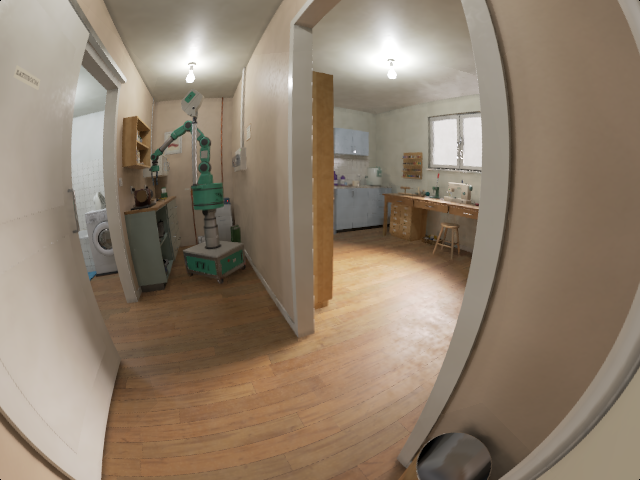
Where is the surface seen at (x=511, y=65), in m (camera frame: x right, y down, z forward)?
(0.363, -0.331, 0.264)

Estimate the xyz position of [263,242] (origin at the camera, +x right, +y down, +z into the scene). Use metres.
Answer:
(-0.510, 0.023, 2.132)

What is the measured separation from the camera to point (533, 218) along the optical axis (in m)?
0.309

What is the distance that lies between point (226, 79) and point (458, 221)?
4067 millimetres

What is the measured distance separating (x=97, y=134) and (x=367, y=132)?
5.044 metres

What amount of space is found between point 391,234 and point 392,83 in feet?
8.507

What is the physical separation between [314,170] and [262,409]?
4.936 feet

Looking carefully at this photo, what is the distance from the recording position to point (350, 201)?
432.1cm

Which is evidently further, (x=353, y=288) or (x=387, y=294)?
(x=353, y=288)

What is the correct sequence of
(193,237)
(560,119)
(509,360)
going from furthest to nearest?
(193,237) → (509,360) → (560,119)

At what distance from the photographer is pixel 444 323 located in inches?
64.09

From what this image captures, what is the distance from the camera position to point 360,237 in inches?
163.02

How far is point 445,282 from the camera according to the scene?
2323mm

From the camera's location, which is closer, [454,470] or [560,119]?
[560,119]

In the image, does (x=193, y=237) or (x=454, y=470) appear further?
(x=193, y=237)

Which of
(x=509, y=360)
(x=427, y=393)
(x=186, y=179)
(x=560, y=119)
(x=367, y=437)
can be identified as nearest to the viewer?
(x=560, y=119)

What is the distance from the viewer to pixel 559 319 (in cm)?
26.1

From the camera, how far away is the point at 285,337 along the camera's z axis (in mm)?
1561

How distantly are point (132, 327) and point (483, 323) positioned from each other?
2.207 meters

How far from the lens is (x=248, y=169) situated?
2433 mm

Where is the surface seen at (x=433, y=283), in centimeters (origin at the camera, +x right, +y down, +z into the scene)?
(119.9, 45.9, 232.0)

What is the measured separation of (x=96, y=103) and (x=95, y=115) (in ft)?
1.589

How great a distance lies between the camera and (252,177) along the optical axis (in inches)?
89.60
